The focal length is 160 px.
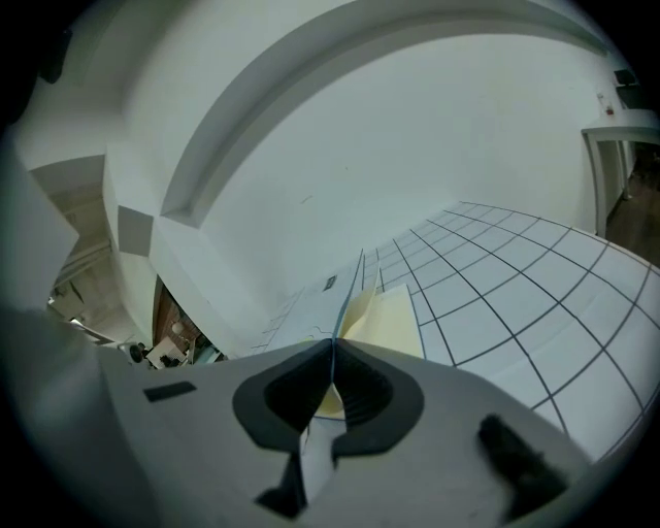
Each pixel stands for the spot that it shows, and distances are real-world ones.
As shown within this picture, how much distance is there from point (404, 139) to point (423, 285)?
0.456 metres

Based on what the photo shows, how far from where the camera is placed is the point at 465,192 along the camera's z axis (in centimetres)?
40.4

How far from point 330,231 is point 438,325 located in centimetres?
45.8

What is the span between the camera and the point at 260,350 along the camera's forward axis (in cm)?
39.2

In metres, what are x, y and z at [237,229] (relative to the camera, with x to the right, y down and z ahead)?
(-0.421, -0.145, 0.637)

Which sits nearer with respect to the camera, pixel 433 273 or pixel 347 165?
pixel 433 273

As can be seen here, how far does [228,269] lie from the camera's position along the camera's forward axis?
29.19 inches

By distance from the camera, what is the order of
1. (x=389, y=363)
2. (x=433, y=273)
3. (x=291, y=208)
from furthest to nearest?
(x=291, y=208) → (x=433, y=273) → (x=389, y=363)

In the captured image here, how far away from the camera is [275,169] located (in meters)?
0.506

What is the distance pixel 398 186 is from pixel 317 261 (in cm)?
40.1

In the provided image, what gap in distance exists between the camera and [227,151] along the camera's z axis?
1.644 ft

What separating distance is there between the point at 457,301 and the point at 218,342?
1.105m

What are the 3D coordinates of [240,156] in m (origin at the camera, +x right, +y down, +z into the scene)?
(-0.361, -0.423, 0.504)

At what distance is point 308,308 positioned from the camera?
1.490 feet

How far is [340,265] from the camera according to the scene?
1.977ft

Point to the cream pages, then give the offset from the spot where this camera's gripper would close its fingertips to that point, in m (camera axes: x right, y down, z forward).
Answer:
(392, 321), offset (0.099, 0.036, 0.109)

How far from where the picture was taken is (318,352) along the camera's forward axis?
8.1 centimetres

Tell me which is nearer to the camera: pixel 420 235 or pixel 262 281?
pixel 420 235
